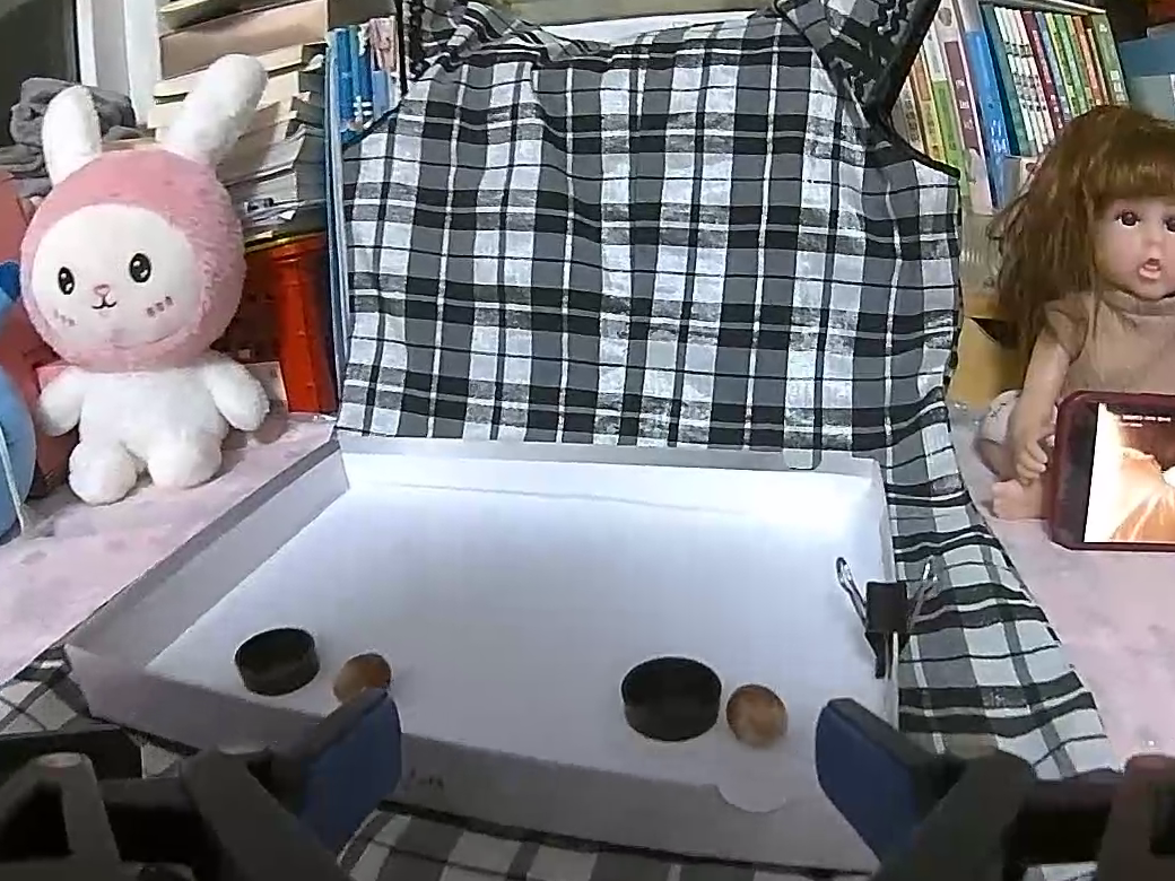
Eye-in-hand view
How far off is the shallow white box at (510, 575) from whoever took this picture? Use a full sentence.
From the viewpoint of this photo, the shallow white box at (510, 575) is 38.4 centimetres away.
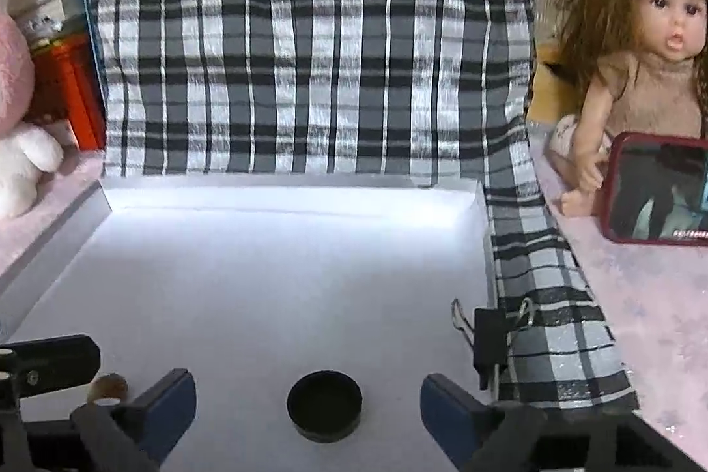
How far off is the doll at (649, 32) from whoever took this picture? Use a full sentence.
From the viewpoint of this photo, the doll at (649, 32) is 26.6 centimetres away.
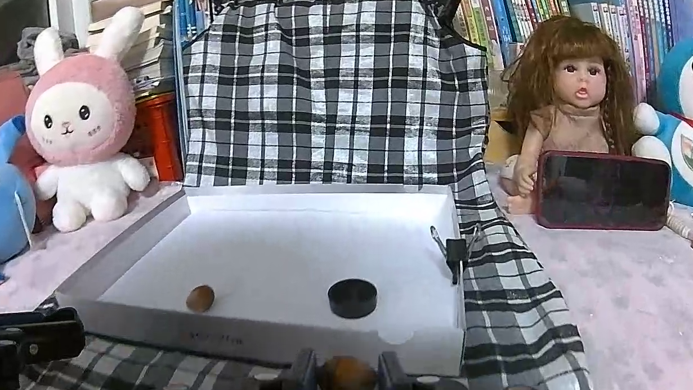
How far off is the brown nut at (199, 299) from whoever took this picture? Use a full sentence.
From the viewpoint of this photo, the brown nut at (199, 299) is 30.0 centimetres away.
